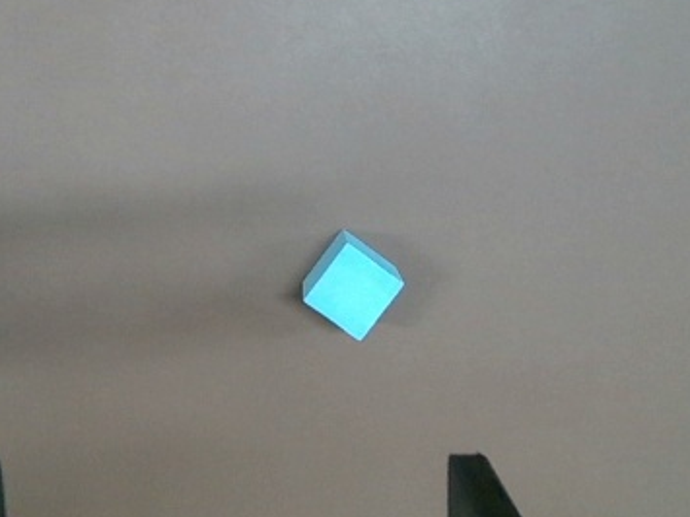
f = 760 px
<question>How much is the width of the lone light blue block? (Unit: millimeters) Digits only.</question>
<answer>68</answer>
